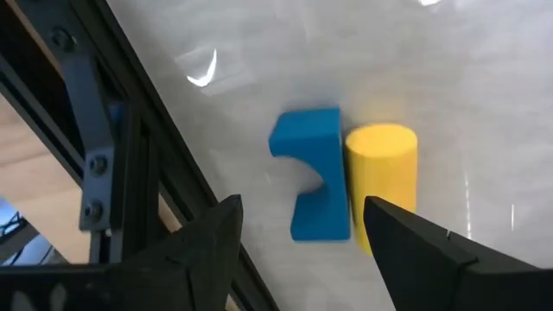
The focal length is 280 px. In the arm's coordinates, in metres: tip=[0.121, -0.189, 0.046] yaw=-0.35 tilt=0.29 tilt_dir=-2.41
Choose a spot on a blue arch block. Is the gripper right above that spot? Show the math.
Blue arch block: at (306, 139)
Spot straight below the gripper: (309, 162)
Gap right in the picture ≈ -0.002 m
Gap up in the picture ≈ 0.012 m
Picture right, in the arm's axes = (cos(yaw), sin(yaw)) = (cos(-0.35), sin(-0.35)) = (0.939, -0.343)
Picture up, in the arm's axes = (-sin(yaw), cos(yaw)) = (0.343, 0.939)
Move = gap right × picture right + gap up × picture up = -0.002 × (0.939, -0.343) + 0.012 × (0.343, 0.939) = (0.002, 0.012) m
Goal = tip + move = (0.121, -0.189) + (0.002, 0.012) = (0.123, -0.177) m
Length of the move = √(0.002² + 0.012²) = 0.012 m
Lined up (within 0.02 m)? 0.012 < 0.02, so yes
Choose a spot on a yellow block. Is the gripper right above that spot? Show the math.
Yellow block: at (381, 143)
Spot straight below the gripper: (309, 162)
Gap right in the picture ≈ 0.034 m
Gap up in the picture ≈ 0.006 m
Picture right, in the arm's axes = (cos(yaw), sin(yaw)) = (cos(-0.35), sin(-0.35)) = (0.939, -0.343)
Picture up, in the arm's axes = (-sin(yaw), cos(yaw)) = (0.343, 0.939)
Move = gap right × picture right + gap up × picture up = 0.034 × (0.939, -0.343) + 0.006 × (0.343, 0.939) = (0.034, -0.006) m
Goal = tip + move = (0.121, -0.189) + (0.034, -0.006) = (0.155, -0.195) m
Length of the move = √(0.034² + (-0.006)²) = 0.035 m
Lined up (within 0.02 m)? 0.035 ≥ 0.02, so no
